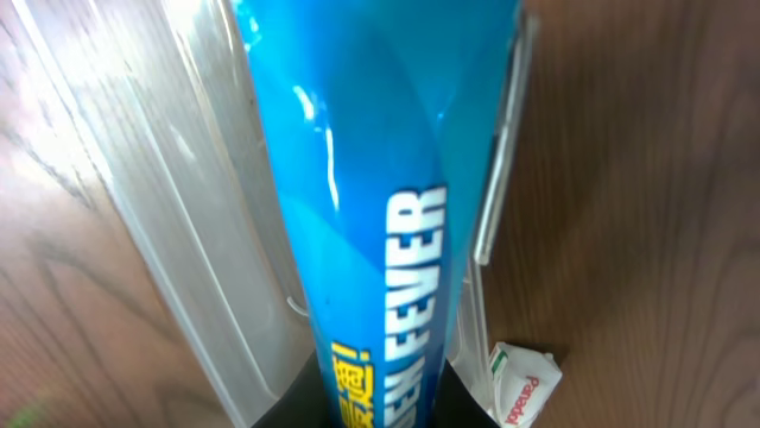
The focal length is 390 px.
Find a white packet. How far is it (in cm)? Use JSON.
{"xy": [526, 372], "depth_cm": 30.1}
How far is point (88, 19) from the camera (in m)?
0.20
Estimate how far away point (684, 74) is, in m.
0.24
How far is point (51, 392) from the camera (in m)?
0.30
